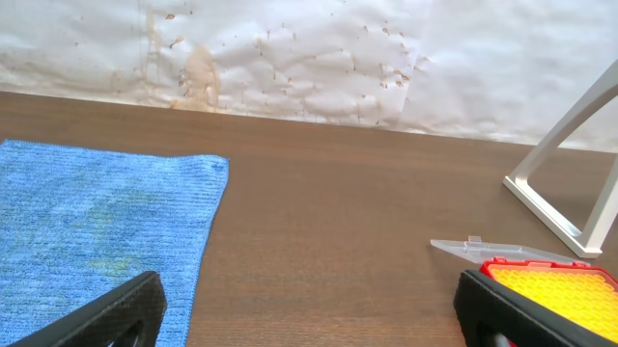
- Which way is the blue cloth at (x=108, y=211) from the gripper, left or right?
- In this image, the blue cloth sits on the gripper's left.
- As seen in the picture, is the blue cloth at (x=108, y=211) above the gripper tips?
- Yes.
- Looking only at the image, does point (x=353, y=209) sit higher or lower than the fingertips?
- In the image, point (x=353, y=209) appears higher than the fingertips.
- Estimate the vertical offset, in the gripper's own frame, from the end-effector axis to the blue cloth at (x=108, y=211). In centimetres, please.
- The gripper's vertical error to the blue cloth at (x=108, y=211), expressed in its own frame, is 11 centimeters down.
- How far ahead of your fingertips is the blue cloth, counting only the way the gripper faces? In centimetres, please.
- Moving straight along its axis, the tool tip reaches the level of the blue cloth after 20 centimeters.
